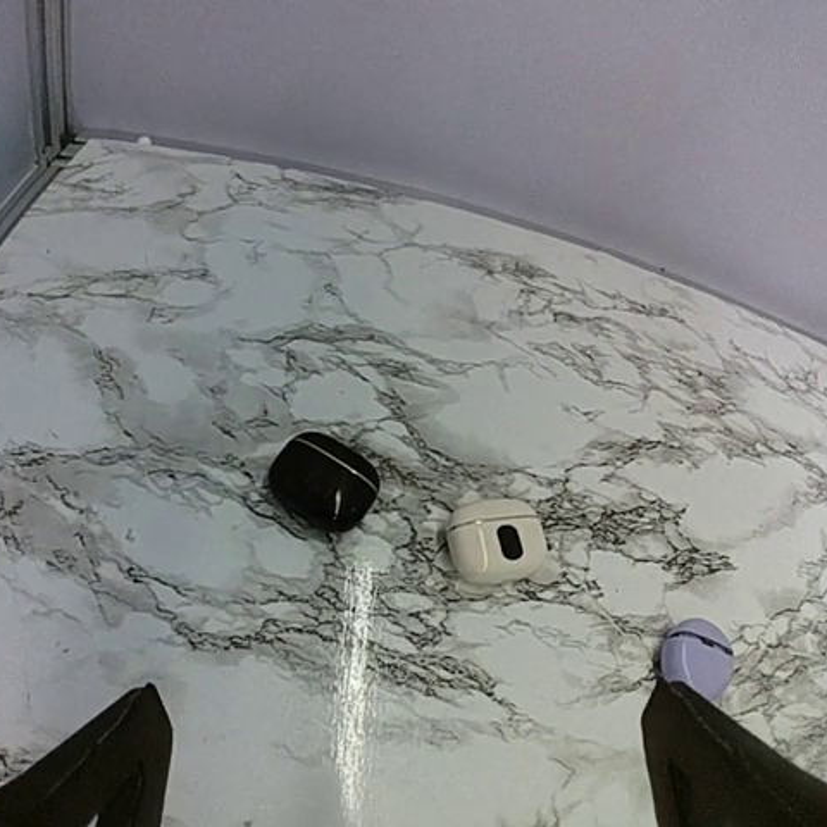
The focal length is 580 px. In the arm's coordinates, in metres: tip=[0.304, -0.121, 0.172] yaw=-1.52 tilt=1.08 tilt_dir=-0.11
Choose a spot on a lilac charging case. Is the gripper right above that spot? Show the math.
Lilac charging case: pixel (695, 655)
Where the gripper would land: (301, 761)
Gap right in the image ~ 0.212 m
Gap up in the image ~ 0.047 m
Image right, in the arm's axes = (cos(yaw), sin(yaw)) = (cos(-1.52), sin(-1.52)) = (0.051, -0.999)
Image up, in the arm's axes = (-sin(yaw), cos(yaw)) = (0.999, 0.051)
Move = gap right * image right + gap up * image up = 0.212 * (0.051, -0.999) + 0.047 * (0.999, 0.051) = (0.058, -0.209) m
Target = tip + move = (0.304, -0.121) + (0.058, -0.209) = (0.362, -0.330) m
Distance to move = sqrt(0.058**2 + (-0.209)**2) = 0.217 m
Lined up (within 0.02 m)? 0.217 >= 0.02, so no
